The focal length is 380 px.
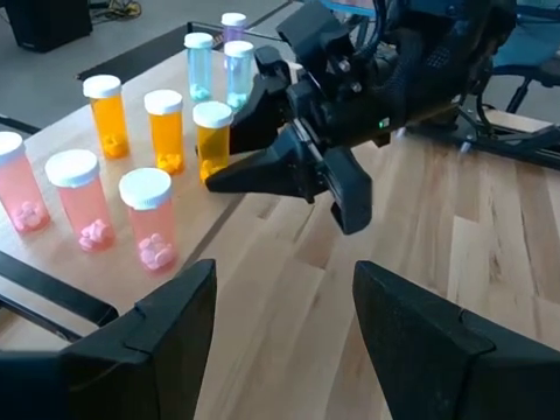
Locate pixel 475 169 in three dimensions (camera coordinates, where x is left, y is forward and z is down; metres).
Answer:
(-0.309, 0.616, -0.064)

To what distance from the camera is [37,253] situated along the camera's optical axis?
226mm

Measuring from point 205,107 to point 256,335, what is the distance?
0.220 metres

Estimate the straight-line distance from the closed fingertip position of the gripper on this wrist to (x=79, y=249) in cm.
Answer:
18.0

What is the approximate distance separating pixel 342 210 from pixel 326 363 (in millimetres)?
165

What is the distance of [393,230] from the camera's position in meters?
0.493

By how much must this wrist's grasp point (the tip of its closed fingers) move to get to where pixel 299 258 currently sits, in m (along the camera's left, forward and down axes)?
(-0.018, 0.332, 0.036)

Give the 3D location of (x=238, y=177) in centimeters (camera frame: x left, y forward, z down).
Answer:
(3.2, 28.4, -2.4)

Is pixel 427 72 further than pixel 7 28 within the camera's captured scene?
No

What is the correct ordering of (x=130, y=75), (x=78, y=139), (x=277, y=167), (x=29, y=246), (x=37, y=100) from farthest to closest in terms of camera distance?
(x=130, y=75) > (x=37, y=100) > (x=78, y=139) > (x=277, y=167) > (x=29, y=246)

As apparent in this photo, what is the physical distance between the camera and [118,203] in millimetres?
268

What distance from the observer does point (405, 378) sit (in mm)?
81

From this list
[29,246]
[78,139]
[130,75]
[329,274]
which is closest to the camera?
[29,246]

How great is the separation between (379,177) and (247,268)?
265 millimetres

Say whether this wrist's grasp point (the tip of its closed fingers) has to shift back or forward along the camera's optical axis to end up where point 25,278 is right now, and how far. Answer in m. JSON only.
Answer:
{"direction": "forward", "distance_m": 0.066}

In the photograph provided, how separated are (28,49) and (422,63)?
10.930 feet

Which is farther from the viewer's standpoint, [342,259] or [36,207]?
[342,259]

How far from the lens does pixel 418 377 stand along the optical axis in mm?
76

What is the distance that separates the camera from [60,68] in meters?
2.534

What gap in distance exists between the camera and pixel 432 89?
25.6 cm

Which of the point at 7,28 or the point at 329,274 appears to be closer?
the point at 329,274

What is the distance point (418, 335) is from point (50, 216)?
256 mm

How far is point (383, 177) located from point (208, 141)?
373 millimetres

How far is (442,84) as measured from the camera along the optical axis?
25.4 centimetres

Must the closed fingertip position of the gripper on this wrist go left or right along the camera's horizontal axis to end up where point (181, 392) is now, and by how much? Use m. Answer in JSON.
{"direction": "left", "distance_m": 0.022}

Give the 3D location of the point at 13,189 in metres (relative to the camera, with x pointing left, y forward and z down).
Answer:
(0.161, 0.218, -0.012)

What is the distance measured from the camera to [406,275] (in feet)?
1.439
